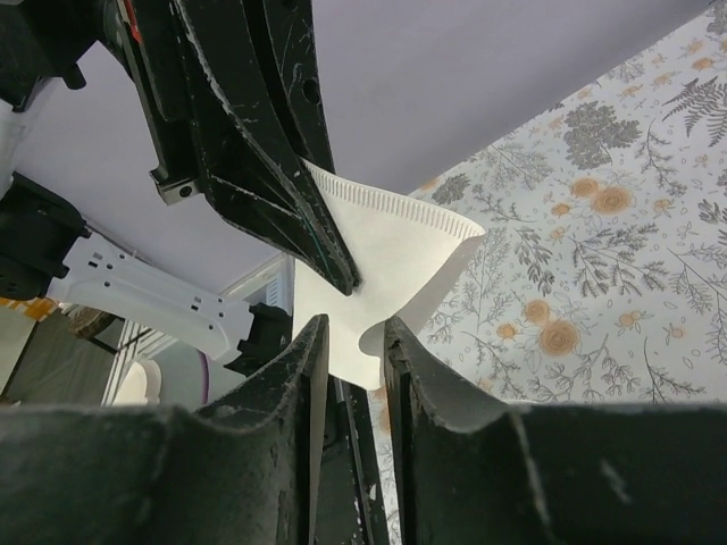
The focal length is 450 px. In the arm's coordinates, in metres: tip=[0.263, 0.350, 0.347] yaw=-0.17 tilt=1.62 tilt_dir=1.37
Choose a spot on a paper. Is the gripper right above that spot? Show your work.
Paper: pixel (412, 246)
Spot straight below the gripper: (571, 528)
Error right in the picture ≈ 0.024 m (measured parallel to the ground, though from here the point appears left of the landing spot)
Error up in the picture ≈ 0.027 m
Picture right, in the arm's axes = (cos(yaw), sin(yaw)) = (cos(-0.17), sin(-0.17)) = (0.986, -0.169)
Picture up, in the arm's axes = (-sin(yaw), cos(yaw)) = (0.169, 0.986)
Move = error right · picture right + error up · picture up = 0.024 · (0.986, -0.169) + 0.027 · (0.169, 0.986) = (0.028, 0.023) m
New position = tip + move = (0.263, 0.350) + (0.028, 0.023) = (0.291, 0.373) m
Distance to move = √(0.028² + 0.023²) = 0.036 m
Lined up (within 0.02 m)? 0.036 ≥ 0.02, so no
